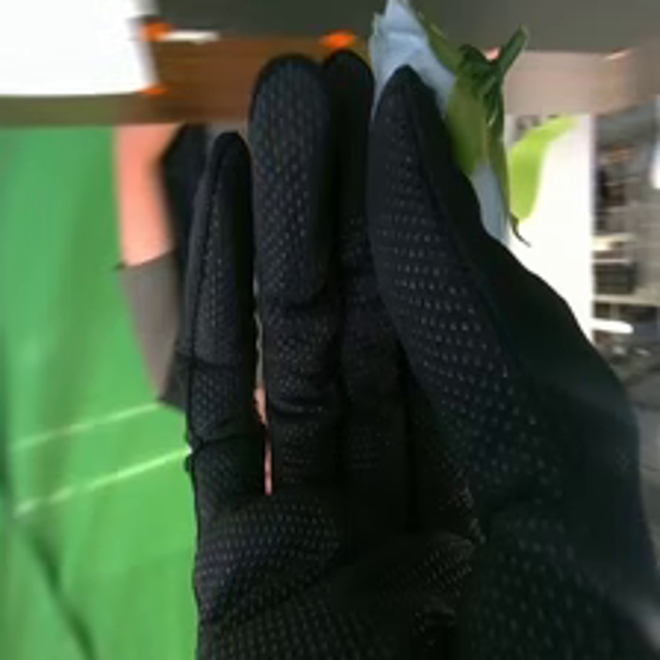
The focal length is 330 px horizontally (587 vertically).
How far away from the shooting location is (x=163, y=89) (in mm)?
239

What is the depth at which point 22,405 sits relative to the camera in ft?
3.335

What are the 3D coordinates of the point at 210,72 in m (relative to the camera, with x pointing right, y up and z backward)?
(-0.085, 0.100, -0.231)

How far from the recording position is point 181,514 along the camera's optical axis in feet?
3.938

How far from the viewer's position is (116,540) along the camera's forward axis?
3.729 feet

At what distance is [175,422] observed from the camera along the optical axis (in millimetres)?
1175

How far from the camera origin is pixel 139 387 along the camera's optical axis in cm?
113.2

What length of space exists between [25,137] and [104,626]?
0.929 m

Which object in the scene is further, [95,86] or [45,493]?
[45,493]

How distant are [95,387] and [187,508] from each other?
1.245 feet

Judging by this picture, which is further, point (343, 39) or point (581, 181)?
point (581, 181)

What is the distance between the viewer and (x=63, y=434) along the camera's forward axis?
1.060 metres

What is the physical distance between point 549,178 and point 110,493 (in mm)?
3200

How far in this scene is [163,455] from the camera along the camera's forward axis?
1168 millimetres

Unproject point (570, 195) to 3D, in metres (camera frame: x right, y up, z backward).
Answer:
(2.064, 0.647, -2.874)

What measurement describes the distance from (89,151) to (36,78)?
1053mm

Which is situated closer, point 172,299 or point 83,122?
point 83,122
